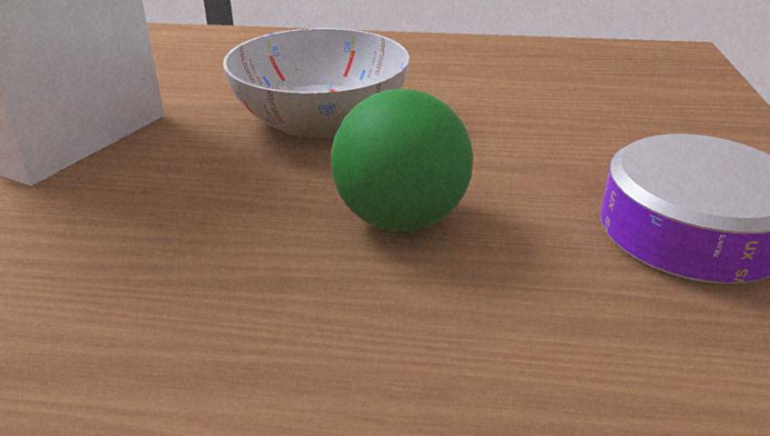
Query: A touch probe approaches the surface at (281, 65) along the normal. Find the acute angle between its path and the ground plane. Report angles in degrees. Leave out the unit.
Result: 33
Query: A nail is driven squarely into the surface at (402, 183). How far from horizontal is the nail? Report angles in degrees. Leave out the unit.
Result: 13
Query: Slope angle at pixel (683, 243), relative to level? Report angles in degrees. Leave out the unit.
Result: 90
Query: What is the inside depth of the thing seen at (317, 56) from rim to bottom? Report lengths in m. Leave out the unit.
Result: 0.033
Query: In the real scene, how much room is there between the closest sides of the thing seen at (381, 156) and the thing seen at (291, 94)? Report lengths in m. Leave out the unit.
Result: 0.040
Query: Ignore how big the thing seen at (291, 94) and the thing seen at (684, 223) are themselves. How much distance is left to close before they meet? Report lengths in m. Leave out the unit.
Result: 0.132
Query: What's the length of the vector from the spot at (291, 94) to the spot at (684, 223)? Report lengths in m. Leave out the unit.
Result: 0.208
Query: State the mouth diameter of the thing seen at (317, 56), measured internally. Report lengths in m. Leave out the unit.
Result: 0.110
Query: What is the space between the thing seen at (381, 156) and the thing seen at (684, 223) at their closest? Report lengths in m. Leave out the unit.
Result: 0.064
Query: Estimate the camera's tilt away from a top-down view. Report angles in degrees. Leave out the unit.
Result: 57
